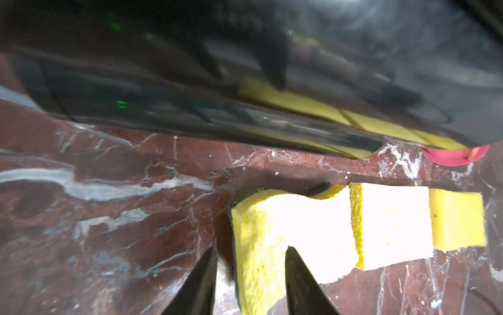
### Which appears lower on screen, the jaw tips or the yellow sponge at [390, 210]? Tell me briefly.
In the image, the jaw tips appear lower than the yellow sponge at [390, 210].

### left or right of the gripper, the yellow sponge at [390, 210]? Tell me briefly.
Right, no doubt.

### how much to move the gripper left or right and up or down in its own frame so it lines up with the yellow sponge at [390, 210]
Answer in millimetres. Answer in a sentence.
Move 148mm to the right and 43mm down.

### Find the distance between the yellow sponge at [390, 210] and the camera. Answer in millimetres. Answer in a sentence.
That's 186mm.

